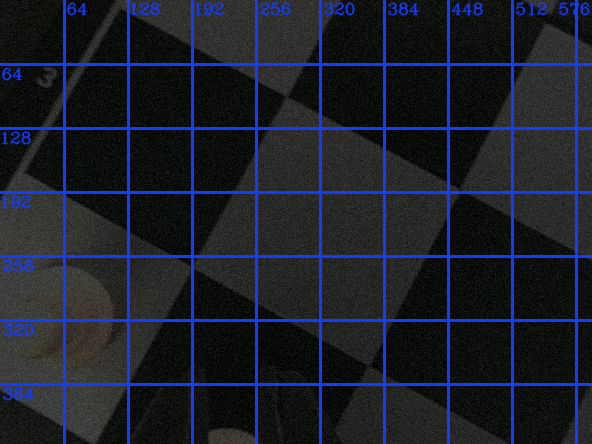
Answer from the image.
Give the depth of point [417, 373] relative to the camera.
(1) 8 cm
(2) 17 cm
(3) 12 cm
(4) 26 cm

(3)

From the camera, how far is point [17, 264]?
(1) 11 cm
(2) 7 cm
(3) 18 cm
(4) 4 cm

(1)

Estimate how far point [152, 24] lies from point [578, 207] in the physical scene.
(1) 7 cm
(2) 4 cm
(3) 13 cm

(1)

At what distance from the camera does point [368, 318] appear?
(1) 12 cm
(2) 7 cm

(1)

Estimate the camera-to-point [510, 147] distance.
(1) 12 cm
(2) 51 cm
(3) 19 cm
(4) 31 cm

(1)

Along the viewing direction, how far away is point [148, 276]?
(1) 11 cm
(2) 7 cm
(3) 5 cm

(1)

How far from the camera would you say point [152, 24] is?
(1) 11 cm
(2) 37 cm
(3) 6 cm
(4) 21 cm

(1)

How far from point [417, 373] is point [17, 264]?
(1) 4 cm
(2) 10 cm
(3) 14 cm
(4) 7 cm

(4)

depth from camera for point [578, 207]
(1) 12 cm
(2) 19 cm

(1)

